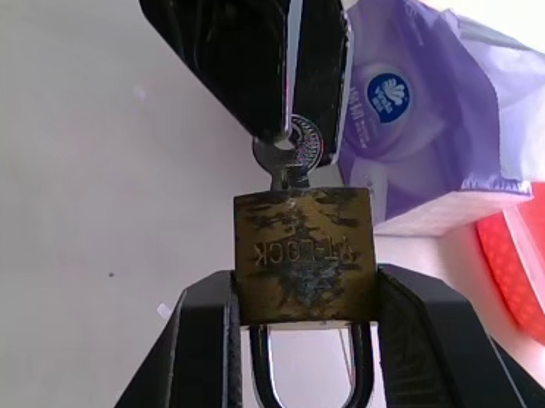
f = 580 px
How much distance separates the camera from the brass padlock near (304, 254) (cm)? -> 10.0
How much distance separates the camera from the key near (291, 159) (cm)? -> 11.6
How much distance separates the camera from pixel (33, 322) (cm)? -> 18.5
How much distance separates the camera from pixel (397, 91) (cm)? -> 30.6
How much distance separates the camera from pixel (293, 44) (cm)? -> 10.6
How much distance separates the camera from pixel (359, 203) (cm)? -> 10.4
